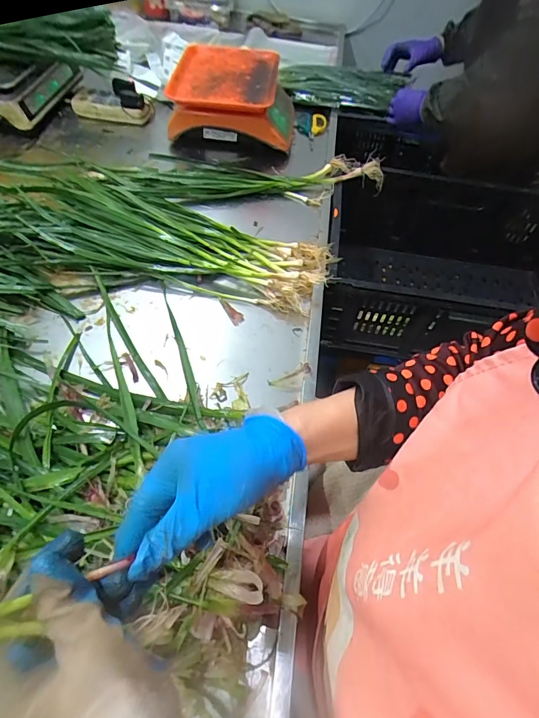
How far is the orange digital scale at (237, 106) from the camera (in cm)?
87.9
